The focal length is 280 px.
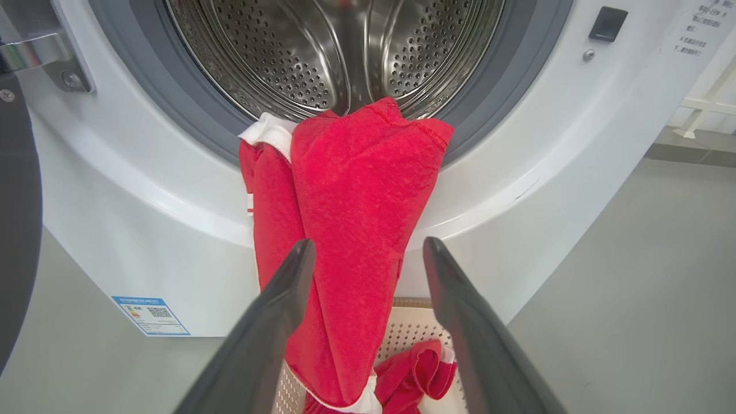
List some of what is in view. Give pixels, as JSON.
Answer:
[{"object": "washing machine door", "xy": [17, 230]}]

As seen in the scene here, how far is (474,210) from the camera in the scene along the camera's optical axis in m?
0.30

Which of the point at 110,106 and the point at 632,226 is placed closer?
the point at 110,106

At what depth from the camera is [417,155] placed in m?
0.23

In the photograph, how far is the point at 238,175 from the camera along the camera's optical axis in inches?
10.39

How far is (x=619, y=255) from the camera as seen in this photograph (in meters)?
0.66

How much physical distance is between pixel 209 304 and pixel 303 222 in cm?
22.4

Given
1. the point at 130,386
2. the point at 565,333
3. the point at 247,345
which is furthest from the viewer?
the point at 565,333

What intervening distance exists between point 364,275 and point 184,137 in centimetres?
19.7

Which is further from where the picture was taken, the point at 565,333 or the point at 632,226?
the point at 632,226

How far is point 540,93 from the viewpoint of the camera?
9.19 inches

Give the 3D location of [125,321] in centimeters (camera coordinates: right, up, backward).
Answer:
(-40.9, -20.2, -44.9)

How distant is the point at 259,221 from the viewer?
9.76 inches

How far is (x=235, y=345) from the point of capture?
0.204ft

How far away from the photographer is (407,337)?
0.40m

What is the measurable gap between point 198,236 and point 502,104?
315 mm

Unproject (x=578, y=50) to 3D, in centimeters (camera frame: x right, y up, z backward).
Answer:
(16.4, 11.8, -21.2)

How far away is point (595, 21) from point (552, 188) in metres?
0.14
